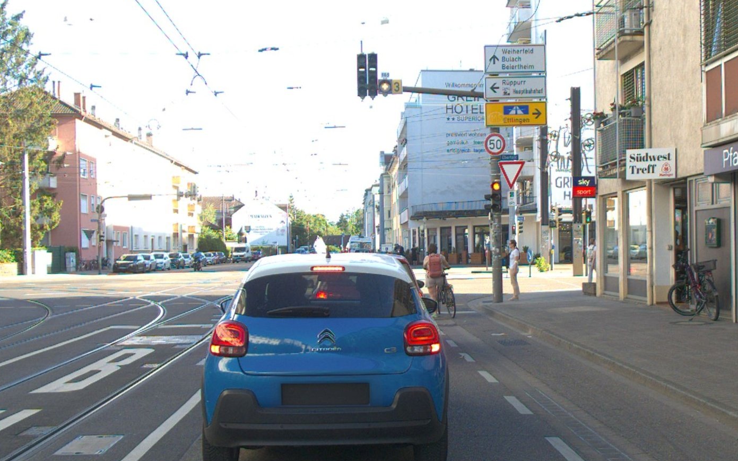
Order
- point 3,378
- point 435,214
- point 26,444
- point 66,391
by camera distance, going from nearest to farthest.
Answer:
point 26,444 → point 66,391 → point 3,378 → point 435,214

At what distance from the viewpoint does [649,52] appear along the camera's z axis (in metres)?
18.7

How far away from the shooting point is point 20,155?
201 feet

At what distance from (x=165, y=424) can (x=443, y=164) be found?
67209 mm

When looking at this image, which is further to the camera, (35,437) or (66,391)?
(66,391)

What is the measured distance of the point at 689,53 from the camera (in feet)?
54.6

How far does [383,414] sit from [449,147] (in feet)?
228

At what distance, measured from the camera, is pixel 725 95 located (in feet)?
44.9

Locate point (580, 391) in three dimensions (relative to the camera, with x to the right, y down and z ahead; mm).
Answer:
(2286, 1659, 9133)

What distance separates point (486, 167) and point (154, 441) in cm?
6856

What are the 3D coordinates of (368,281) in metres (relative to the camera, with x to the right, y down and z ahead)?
(0.00, 0.33, 5.70)

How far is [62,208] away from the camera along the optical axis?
70.1 m

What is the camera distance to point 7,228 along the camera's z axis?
6408 cm

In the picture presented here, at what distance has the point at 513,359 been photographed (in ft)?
39.7

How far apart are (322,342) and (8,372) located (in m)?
7.12

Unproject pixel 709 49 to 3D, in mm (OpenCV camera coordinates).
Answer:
(5804, -2949, 14360)

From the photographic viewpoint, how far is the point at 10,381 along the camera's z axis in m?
10.5

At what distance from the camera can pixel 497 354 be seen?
12823 mm

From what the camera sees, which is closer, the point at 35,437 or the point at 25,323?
the point at 35,437

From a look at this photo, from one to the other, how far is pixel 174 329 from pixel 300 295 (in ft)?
33.7

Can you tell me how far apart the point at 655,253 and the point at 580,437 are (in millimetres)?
12488

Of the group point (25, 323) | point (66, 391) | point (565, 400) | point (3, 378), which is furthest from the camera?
point (25, 323)

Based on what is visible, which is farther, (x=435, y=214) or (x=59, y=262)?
(x=435, y=214)
